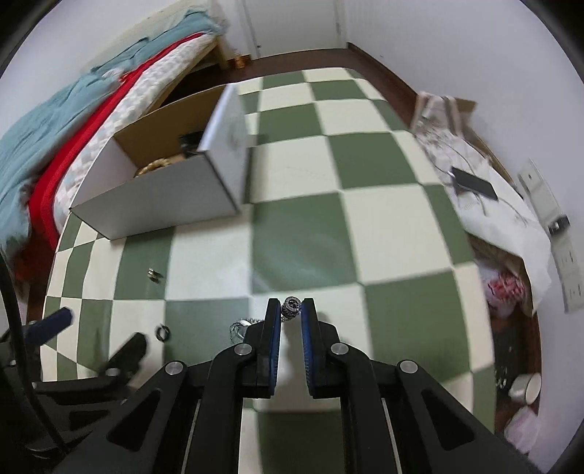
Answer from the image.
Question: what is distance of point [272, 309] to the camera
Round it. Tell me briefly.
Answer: In camera coordinates, point [272, 309] has a depth of 11cm.

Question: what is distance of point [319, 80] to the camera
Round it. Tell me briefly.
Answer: In camera coordinates, point [319, 80] has a depth of 29cm.

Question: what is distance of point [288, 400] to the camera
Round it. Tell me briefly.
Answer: In camera coordinates, point [288, 400] has a depth of 12cm.

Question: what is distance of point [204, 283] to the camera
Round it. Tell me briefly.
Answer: In camera coordinates, point [204, 283] has a depth of 16cm.

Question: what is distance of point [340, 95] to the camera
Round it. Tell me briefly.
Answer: In camera coordinates, point [340, 95] has a depth of 26cm.

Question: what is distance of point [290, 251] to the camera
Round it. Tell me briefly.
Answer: In camera coordinates, point [290, 251] has a depth of 17cm.

